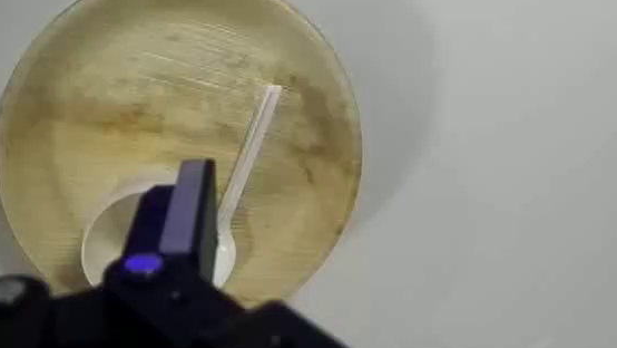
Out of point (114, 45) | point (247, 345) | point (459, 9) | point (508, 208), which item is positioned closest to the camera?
point (247, 345)

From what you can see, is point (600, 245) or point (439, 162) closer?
point (439, 162)

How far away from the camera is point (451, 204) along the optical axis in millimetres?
633

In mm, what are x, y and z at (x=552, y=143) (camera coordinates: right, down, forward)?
(202, -27, 644)

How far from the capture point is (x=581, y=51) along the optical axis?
0.63 m

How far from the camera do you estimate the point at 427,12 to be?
0.60 m

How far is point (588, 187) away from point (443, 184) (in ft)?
0.43

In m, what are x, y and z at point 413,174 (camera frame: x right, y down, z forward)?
(0.084, -0.001, 0.621)

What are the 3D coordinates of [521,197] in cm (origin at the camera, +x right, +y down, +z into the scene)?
(17.6, 1.8, 64.7)

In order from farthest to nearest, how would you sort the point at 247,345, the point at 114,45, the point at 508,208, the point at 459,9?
1. the point at 508,208
2. the point at 459,9
3. the point at 114,45
4. the point at 247,345

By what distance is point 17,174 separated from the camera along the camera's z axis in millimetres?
512

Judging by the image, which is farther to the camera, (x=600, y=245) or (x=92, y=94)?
(x=600, y=245)

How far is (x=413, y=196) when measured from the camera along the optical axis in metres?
0.62

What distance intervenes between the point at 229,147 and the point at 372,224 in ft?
0.46

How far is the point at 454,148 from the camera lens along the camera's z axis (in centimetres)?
62.5

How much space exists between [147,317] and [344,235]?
515 mm

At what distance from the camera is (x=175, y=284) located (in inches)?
4.42

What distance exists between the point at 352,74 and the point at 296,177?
0.309 feet

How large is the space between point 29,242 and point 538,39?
0.42m

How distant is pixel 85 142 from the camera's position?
53.2cm

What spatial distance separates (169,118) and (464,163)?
244 millimetres

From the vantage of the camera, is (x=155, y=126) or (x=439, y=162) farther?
(x=439, y=162)

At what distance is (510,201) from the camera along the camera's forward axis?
0.65 metres
